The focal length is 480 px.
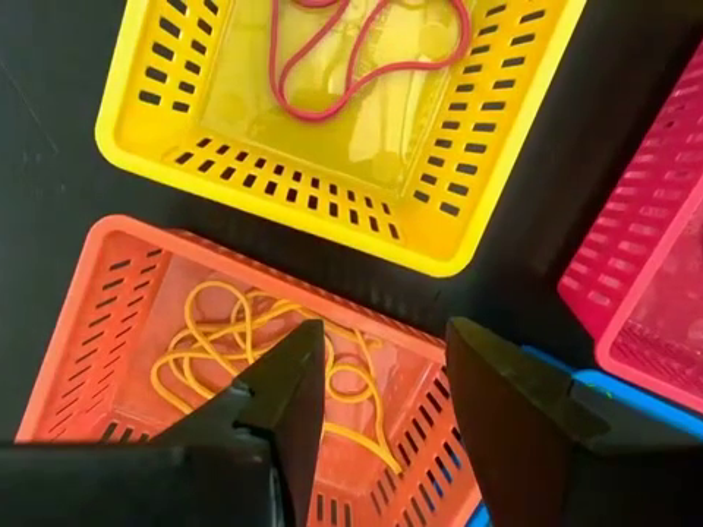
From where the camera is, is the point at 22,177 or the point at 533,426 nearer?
the point at 533,426

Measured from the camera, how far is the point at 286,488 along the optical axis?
65 mm

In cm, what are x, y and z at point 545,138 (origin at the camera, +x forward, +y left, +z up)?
(19.9, -8.0, 5.2)

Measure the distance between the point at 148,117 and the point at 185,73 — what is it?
1.02 inches

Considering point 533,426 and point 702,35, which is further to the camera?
point 702,35

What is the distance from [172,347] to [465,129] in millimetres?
143

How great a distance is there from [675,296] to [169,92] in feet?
0.746

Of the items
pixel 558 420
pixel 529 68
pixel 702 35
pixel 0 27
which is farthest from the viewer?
pixel 702 35

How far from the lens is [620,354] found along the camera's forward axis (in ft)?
0.553

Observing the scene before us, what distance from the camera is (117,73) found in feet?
0.401

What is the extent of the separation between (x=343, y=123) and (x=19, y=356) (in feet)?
0.546

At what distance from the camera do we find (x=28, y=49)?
16.8 centimetres

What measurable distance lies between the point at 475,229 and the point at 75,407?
0.153 meters

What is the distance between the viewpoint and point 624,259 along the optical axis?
0.170 m

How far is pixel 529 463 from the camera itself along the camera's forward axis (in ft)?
0.227

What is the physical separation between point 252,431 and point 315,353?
2.8 centimetres

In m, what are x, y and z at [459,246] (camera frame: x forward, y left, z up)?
(0.145, -0.032, 0.005)

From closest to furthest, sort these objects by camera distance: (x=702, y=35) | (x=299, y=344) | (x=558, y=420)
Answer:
(x=558, y=420) < (x=299, y=344) < (x=702, y=35)

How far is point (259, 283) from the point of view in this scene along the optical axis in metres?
0.141

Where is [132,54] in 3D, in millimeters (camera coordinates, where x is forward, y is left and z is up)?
(121, 57, 54)

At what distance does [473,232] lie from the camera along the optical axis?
14.4 cm

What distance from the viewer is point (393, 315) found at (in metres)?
0.210

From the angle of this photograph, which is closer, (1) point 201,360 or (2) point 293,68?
(2) point 293,68
